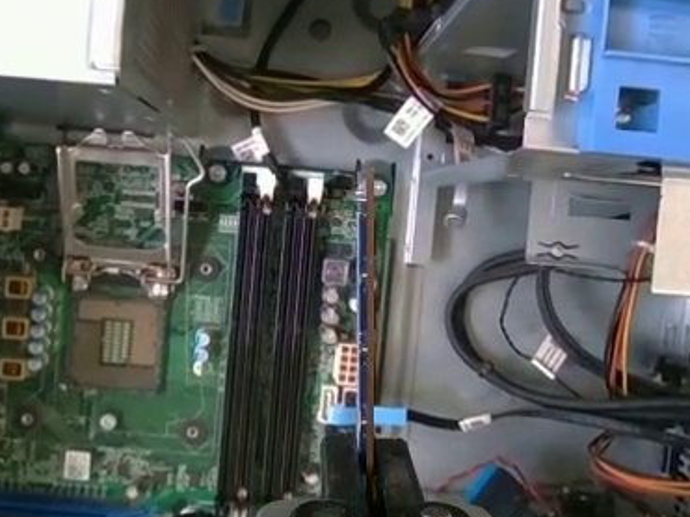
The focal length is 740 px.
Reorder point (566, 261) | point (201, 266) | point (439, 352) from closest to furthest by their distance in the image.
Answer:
point (566, 261) → point (201, 266) → point (439, 352)

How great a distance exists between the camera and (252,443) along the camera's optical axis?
0.331m

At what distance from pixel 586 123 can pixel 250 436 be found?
211mm

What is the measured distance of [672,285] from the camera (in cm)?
19.6

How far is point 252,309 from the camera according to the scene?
0.327 metres

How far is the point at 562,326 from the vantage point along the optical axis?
1.060 feet

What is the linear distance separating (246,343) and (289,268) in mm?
38

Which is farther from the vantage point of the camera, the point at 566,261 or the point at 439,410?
the point at 439,410

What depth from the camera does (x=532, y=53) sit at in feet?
0.612

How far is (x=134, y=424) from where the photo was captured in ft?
1.091

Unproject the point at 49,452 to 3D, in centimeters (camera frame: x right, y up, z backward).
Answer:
(-13.4, -8.8, -33.0)

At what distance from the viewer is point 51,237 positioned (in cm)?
32.2

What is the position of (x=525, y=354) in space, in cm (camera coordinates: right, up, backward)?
(8.3, -4.4, -34.6)

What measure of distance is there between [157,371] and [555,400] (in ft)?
0.589

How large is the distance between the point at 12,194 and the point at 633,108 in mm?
257

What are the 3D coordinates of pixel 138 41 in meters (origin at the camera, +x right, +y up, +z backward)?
(-0.058, 0.061, -0.204)

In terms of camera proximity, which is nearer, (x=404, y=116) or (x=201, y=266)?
(x=404, y=116)

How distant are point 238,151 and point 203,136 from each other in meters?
0.018

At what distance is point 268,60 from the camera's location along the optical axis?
33.4 cm

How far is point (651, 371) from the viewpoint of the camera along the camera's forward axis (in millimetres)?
361

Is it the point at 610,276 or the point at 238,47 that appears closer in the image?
the point at 610,276

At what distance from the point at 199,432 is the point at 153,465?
0.086ft

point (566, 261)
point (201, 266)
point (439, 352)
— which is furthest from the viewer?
point (439, 352)
